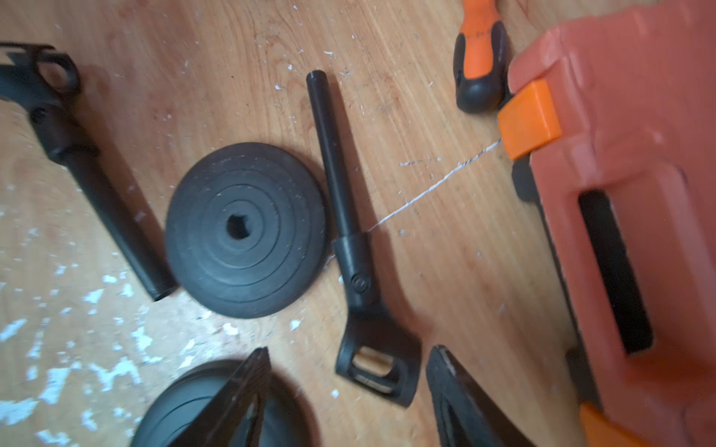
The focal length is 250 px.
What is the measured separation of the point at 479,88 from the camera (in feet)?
0.53

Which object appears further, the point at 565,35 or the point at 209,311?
the point at 209,311

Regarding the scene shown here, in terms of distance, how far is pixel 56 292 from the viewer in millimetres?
179

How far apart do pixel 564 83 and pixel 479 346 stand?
15.7 centimetres

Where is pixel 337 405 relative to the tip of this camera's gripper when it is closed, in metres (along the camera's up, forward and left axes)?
(-0.068, 0.074, 0.009)

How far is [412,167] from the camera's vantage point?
0.612 ft

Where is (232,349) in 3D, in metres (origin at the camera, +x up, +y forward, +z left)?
(-0.086, 0.174, 0.082)

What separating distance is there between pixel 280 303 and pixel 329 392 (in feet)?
0.22

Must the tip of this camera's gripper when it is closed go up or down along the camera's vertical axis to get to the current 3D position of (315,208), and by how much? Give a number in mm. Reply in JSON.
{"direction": "up", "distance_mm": 57}

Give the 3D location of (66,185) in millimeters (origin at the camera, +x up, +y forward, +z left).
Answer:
(23, 188, 214)

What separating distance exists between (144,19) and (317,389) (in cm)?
29.9

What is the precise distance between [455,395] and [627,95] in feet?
0.55

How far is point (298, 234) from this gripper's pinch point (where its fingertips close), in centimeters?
8.5

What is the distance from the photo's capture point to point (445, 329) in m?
0.17

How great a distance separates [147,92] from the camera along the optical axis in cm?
19.6

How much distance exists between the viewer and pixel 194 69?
0.20m

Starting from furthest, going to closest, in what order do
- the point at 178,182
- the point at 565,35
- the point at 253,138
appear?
the point at 253,138 > the point at 178,182 > the point at 565,35

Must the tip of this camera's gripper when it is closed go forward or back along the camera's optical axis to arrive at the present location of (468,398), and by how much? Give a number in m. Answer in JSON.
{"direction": "back", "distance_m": 0.029}

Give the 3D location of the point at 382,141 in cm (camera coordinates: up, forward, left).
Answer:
(5.4, 18.9, -2.4)

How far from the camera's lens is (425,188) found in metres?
0.18

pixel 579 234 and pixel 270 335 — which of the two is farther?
pixel 270 335

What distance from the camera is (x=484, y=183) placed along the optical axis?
0.606ft

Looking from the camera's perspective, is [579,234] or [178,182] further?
[178,182]

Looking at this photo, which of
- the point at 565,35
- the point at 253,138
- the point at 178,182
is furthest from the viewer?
the point at 253,138

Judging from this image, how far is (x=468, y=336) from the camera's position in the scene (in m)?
0.17

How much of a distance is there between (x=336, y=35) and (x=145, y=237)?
0.20m
